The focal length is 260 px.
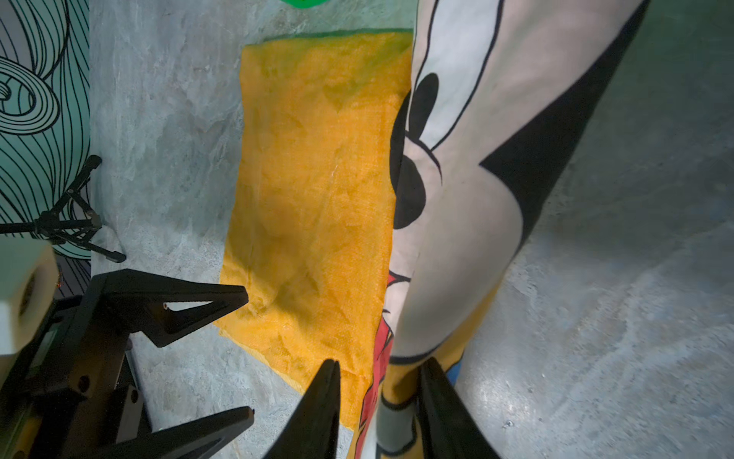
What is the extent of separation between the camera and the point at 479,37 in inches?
3.77

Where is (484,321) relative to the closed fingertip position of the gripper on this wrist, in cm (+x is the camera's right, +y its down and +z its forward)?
(7.0, 0.3, 6.2)

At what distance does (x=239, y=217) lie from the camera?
0.265 meters

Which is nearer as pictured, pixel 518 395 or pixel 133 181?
pixel 518 395

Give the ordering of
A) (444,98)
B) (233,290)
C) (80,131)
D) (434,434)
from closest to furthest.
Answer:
(434,434)
(444,98)
(233,290)
(80,131)

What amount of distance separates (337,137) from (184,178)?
25.5 centimetres

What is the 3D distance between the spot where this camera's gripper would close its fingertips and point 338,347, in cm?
11.2

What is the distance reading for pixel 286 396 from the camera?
23.9 cm

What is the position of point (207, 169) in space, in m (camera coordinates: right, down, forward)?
(-0.190, -0.064, 0.301)

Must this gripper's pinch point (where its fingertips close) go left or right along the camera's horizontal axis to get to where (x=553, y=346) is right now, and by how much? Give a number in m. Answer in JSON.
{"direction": "right", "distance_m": 0.101}

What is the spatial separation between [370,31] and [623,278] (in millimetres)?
206

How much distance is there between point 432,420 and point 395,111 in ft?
0.498

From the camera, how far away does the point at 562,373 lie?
14.0cm

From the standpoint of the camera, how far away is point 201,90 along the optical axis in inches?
11.86

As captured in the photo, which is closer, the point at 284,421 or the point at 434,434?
the point at 434,434

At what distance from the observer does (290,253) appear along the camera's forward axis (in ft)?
0.722

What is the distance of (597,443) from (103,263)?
69.4 cm

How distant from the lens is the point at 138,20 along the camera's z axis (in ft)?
1.244

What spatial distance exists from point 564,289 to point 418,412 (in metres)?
0.108

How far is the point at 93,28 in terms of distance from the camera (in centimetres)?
47.5

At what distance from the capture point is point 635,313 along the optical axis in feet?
0.411

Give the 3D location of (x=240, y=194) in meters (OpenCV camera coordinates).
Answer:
(-0.131, -0.032, 0.263)

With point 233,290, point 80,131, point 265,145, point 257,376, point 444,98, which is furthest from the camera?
point 80,131

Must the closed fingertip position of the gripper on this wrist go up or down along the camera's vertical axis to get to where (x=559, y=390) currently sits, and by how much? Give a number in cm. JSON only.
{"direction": "down", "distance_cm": 3.3}

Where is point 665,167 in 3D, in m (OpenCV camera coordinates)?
(0.136, -0.026, 0.118)

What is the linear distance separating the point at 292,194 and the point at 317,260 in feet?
0.185

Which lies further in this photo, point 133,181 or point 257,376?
point 133,181
